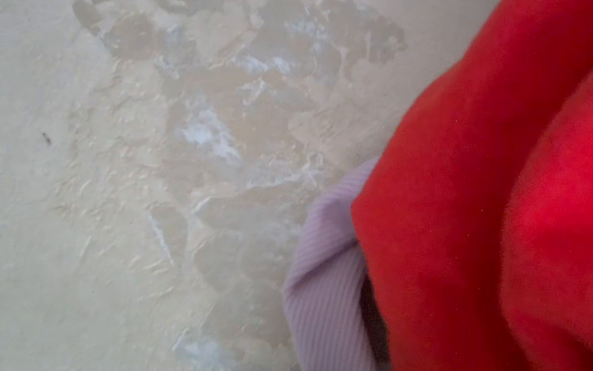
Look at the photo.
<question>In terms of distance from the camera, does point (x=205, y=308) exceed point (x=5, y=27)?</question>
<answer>Nope</answer>
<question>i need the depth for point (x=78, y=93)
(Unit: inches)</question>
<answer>6.0 inches</answer>
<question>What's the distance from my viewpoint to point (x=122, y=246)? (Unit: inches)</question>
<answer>5.5 inches</answer>
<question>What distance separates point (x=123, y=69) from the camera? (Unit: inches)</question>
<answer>6.1 inches</answer>
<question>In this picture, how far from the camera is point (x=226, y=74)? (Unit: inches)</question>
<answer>6.1 inches</answer>
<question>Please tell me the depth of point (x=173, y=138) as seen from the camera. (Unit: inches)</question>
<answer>5.9 inches</answer>
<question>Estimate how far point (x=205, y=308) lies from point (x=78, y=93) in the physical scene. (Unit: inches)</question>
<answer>3.4 inches</answer>
